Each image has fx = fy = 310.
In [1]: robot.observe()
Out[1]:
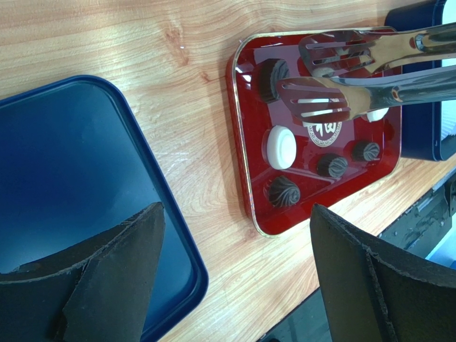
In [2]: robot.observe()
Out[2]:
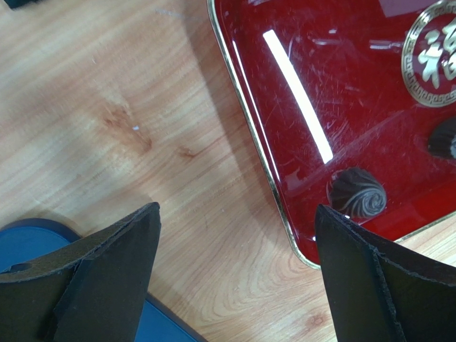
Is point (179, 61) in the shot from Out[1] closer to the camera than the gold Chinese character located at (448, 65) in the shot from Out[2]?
No
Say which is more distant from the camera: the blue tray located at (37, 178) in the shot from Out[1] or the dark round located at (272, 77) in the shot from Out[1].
dark round
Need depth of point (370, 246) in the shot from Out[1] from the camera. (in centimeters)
9.0
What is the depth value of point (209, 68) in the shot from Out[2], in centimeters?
14.6
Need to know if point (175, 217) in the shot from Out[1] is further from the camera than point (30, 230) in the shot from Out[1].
Yes
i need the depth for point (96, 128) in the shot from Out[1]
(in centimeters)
19.3
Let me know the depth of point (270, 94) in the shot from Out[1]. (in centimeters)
25.2
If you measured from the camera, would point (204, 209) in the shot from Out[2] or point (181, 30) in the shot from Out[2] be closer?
point (181, 30) in the shot from Out[2]
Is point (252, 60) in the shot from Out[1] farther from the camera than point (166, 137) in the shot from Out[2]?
Yes
